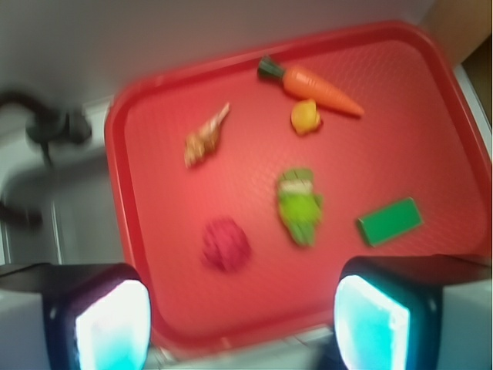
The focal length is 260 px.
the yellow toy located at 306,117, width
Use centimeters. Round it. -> 3
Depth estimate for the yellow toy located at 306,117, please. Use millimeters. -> 274
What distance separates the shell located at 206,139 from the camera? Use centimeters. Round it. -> 28
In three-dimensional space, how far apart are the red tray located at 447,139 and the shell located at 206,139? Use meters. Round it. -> 0.28
